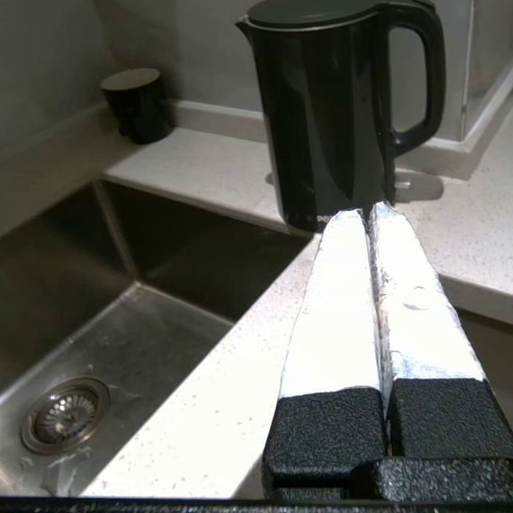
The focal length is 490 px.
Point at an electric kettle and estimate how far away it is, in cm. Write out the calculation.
Location: (333, 117)
Edges: (264, 122), (446, 79)
Apparent size = sqrt((446 - 264)^2 + (122 - 79)^2) = 187 px
True size: about 18.9 cm
Distance = focal length * true size / apparent size = 490 * 18.9 / 187 = 49.5 cm
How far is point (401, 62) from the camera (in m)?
0.566
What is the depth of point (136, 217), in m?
0.738
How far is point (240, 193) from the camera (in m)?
0.634
